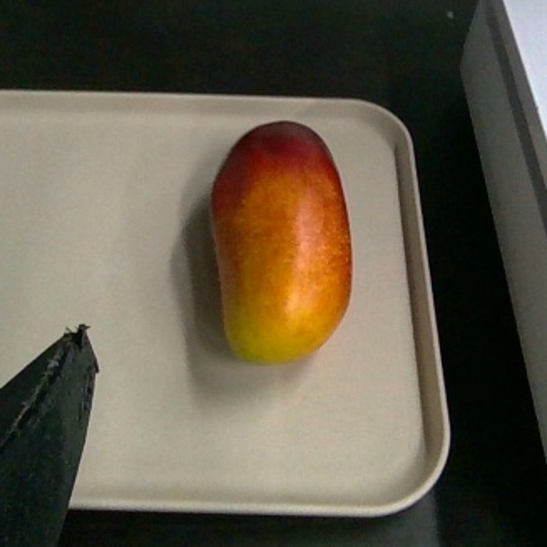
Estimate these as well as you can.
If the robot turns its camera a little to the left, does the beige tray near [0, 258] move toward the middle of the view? Yes
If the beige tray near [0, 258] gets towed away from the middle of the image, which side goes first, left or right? Left
